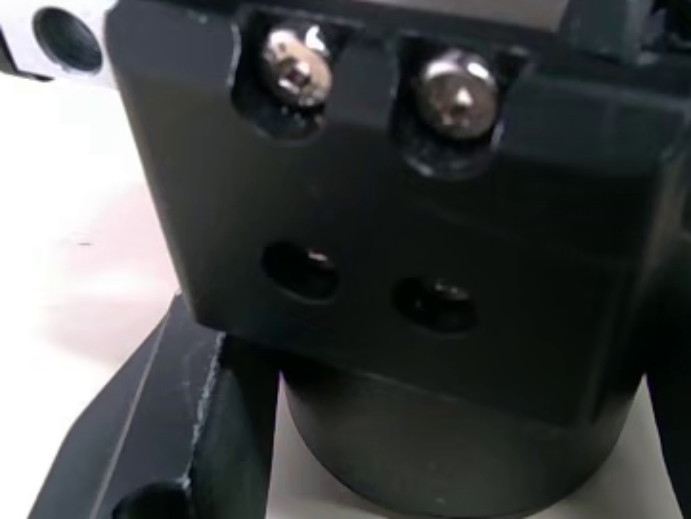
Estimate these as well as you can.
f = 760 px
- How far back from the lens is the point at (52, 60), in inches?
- About 2.6 inches
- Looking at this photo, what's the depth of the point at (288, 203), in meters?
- About 0.054 meters
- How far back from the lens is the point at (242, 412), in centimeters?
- About 7.0 centimeters
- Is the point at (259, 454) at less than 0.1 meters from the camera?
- Yep
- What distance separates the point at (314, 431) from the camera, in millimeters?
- About 85 millimeters
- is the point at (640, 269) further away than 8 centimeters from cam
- Nope
